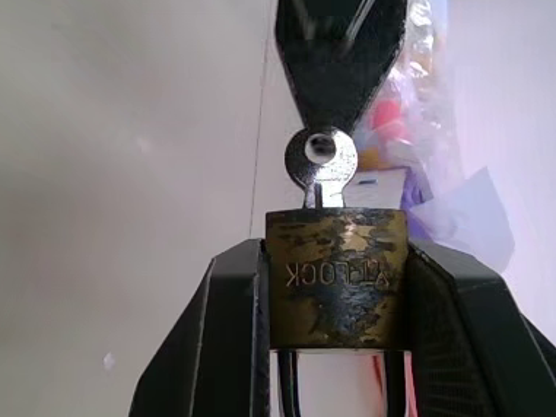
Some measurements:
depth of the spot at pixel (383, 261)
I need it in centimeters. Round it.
It's 9 cm away.
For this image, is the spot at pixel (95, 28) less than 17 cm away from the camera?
No
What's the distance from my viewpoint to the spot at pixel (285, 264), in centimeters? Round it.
Maybe 9 cm.
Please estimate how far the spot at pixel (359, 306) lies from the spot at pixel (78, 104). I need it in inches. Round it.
Close to 6 in.
